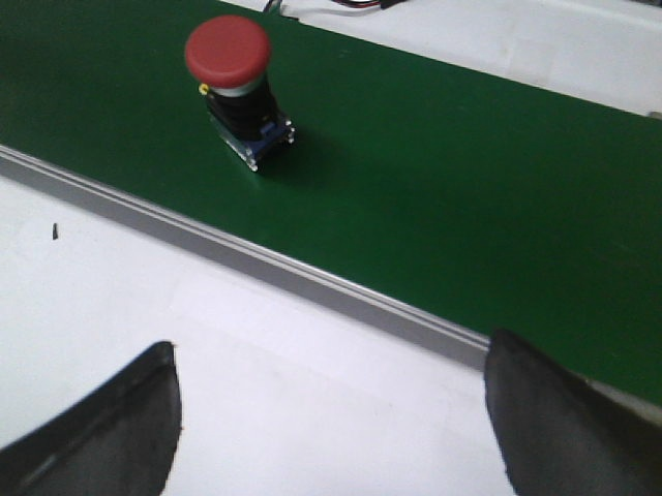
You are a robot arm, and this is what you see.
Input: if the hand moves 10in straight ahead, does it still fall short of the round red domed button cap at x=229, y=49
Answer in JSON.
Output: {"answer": false}
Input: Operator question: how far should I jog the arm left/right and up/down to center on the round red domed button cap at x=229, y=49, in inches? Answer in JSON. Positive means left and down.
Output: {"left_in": 1.8, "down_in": -2.7}
